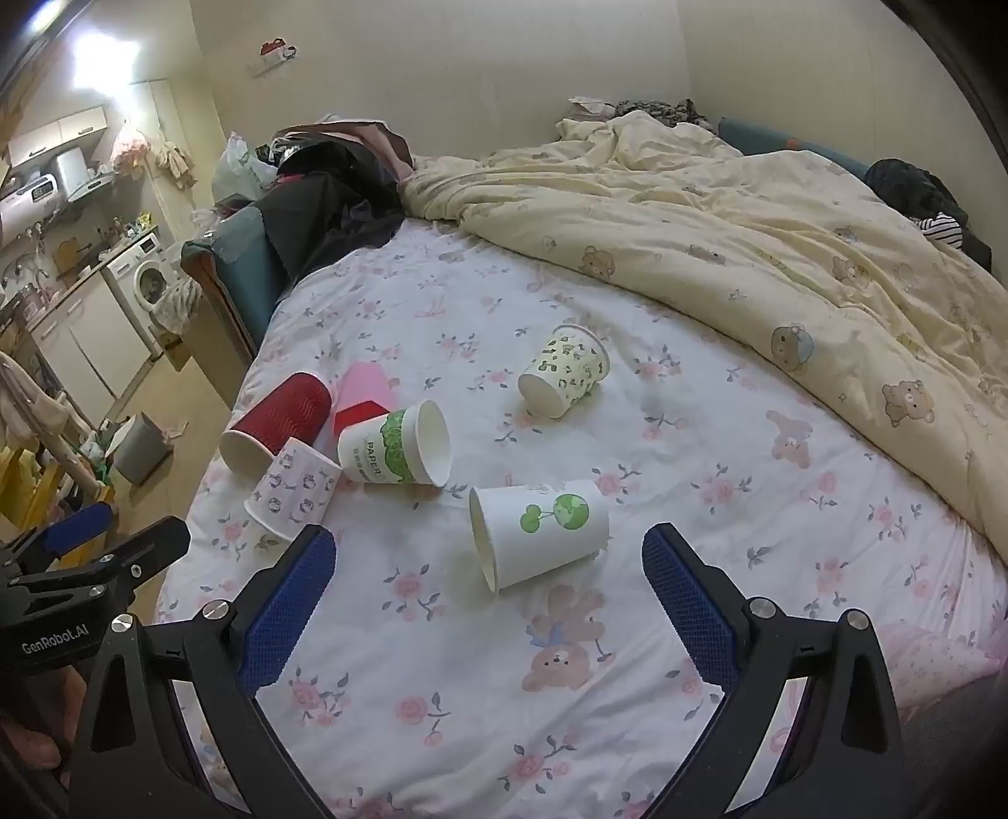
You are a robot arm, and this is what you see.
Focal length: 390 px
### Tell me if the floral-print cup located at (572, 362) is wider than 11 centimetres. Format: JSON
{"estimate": false}

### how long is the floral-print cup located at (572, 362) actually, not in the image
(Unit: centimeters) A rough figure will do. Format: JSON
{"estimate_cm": 9}

